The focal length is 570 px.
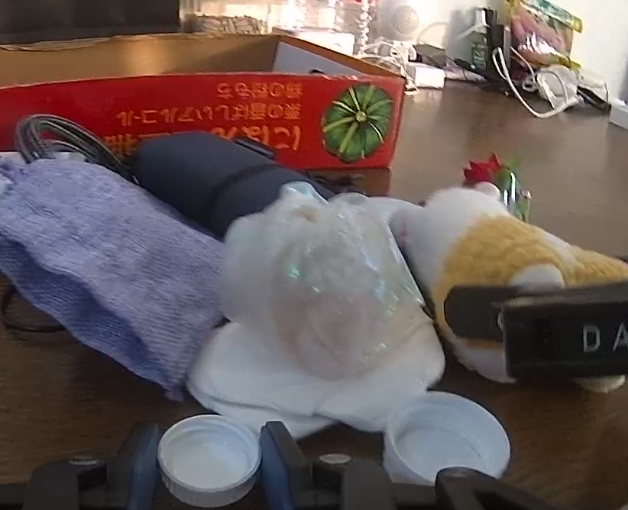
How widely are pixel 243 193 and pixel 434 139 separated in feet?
1.04

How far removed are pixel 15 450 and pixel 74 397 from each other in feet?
0.10

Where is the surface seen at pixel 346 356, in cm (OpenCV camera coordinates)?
(1.1, 3.2, 18.3)

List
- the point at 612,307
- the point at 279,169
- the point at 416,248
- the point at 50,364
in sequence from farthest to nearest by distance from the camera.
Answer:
the point at 279,169 → the point at 416,248 → the point at 50,364 → the point at 612,307

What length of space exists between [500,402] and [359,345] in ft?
0.23

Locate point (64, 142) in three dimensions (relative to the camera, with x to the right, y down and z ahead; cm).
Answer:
(-12.9, -6.2, 27.7)

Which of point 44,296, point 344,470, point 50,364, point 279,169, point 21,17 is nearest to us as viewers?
point 344,470

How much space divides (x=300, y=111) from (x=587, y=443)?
27.3 cm

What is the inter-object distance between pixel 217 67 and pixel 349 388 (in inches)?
17.93

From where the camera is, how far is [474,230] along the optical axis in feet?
0.72

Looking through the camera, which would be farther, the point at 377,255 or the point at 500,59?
the point at 500,59

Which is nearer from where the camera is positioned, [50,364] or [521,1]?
[50,364]

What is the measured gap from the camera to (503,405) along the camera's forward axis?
0.688 ft

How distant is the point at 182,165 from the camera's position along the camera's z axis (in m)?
0.28

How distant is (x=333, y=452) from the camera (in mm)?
177

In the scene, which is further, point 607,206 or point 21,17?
point 21,17

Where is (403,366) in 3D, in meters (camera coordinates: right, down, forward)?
(0.033, 0.039, 0.199)

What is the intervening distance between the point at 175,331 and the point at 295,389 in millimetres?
44

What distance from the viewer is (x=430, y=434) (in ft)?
0.58

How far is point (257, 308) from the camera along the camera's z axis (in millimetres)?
181

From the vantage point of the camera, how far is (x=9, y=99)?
0.954 ft

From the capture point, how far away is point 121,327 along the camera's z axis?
16.9 cm

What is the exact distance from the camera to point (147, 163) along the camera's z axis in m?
0.29
